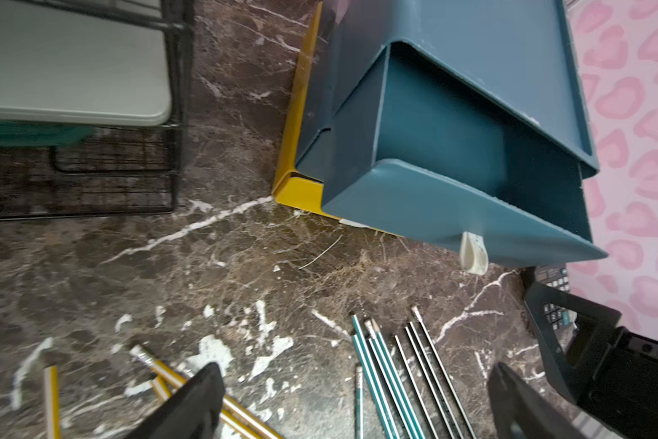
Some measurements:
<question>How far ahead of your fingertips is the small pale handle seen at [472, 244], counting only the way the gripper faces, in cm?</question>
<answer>That'd be 8.2 cm.</answer>
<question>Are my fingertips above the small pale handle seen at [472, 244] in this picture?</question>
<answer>No.</answer>
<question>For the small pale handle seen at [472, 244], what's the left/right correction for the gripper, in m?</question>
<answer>I'd say 0.070 m to the right.</answer>
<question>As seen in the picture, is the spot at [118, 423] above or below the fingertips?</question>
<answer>The spot at [118, 423] appears below the fingertips in the picture.</answer>
